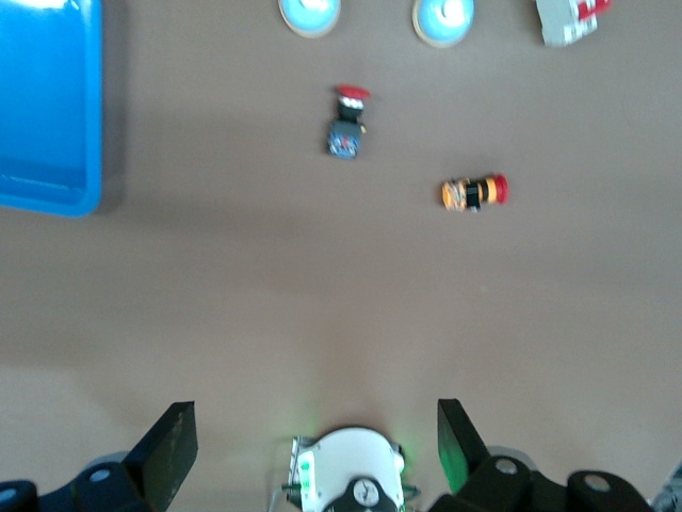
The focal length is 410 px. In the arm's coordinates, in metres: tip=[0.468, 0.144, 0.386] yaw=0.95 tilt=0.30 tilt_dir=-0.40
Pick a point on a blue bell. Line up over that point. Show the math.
Blue bell: pixel (441, 21)
Where the gripper would land: (310, 182)
Offset right in the picture: about 0.143 m
Offset up in the picture: about 0.175 m
Picture right, in the arm's axes = (cos(yaw), sin(yaw)) = (cos(0.95), sin(0.95)) = (0.582, 0.813)
Picture up, in the arm's axes = (-sin(yaw), cos(yaw)) = (-0.813, 0.582)
Move = offset right * picture right + offset up * picture up = 0.143 * (0.582, 0.813) + 0.175 * (-0.813, 0.582) = (-0.059, 0.218) m
New position = tip + move = (0.468, 0.144) + (-0.059, 0.218) = (0.409, 0.362) m
Length of the move = sqrt((-0.059)^2 + 0.218^2) = 0.226 m
Lined up before moving (within 0.02 m)? 0.226 >= 0.02, so no
